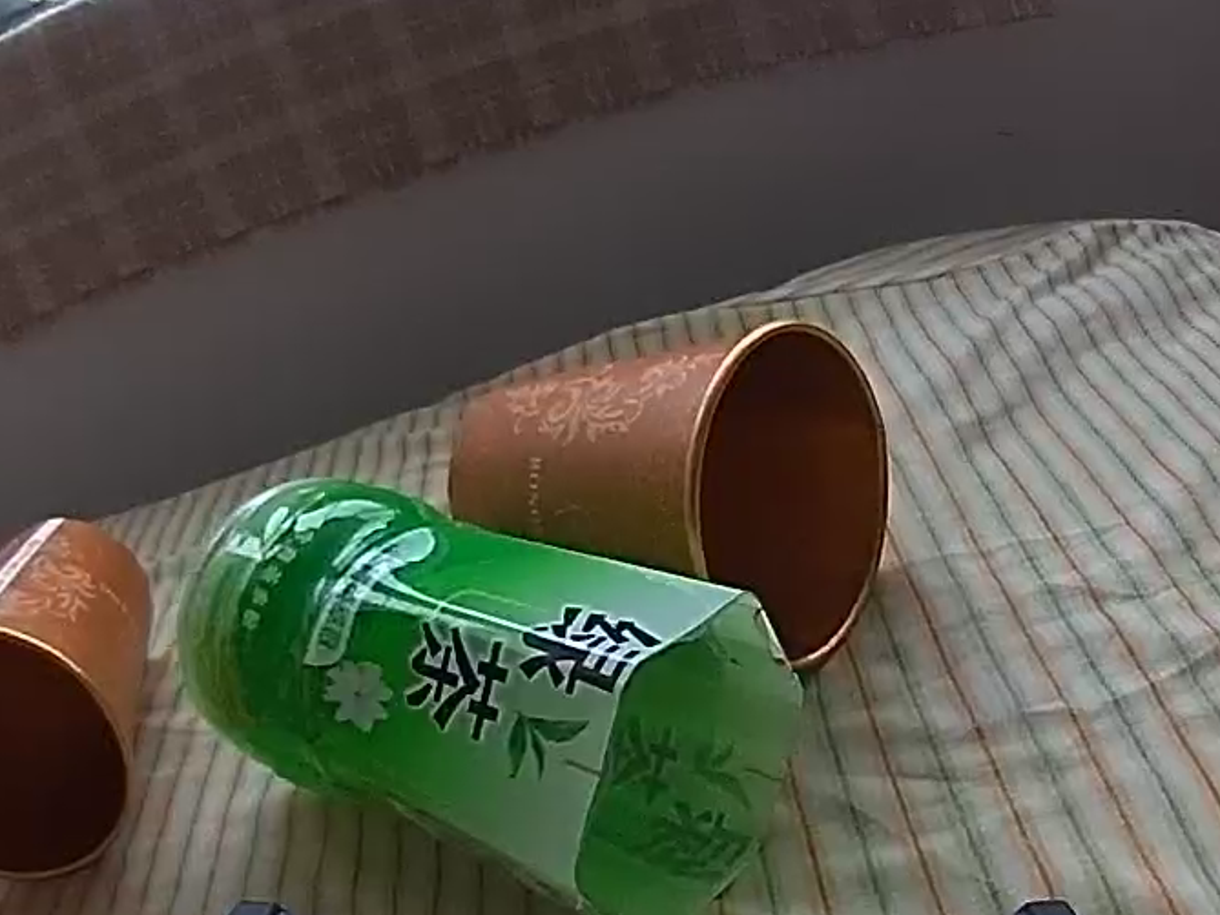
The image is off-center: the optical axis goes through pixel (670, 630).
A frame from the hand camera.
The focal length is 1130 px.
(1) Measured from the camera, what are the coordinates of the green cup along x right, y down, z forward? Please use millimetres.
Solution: (-10, 14, 166)
